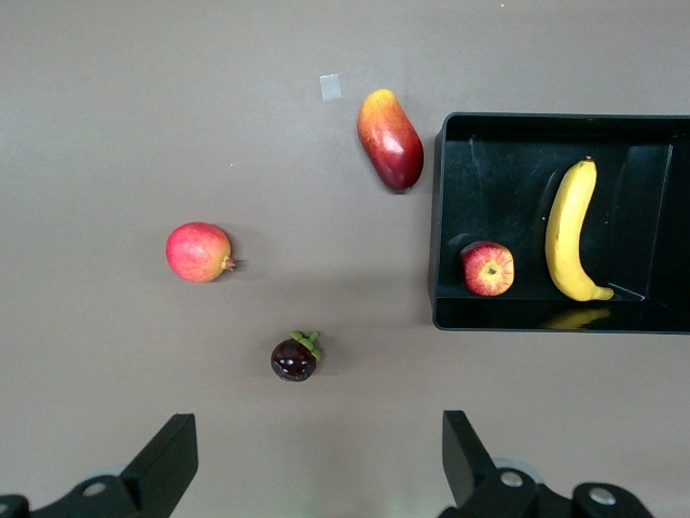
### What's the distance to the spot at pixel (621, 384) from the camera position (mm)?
The distance from the camera to the spot at pixel (621, 384) is 597 millimetres.

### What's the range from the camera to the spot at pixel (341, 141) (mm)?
Measured from the camera, the spot at pixel (341, 141) is 535 millimetres away.

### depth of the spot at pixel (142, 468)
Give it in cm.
Looking through the camera, the spot at pixel (142, 468) is about 11.4 centimetres away.

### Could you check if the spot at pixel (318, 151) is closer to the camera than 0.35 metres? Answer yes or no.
no

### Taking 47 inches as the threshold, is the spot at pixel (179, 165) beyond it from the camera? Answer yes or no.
no

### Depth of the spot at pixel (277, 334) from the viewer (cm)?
The camera sees the spot at pixel (277, 334) at a depth of 59.3 centimetres.

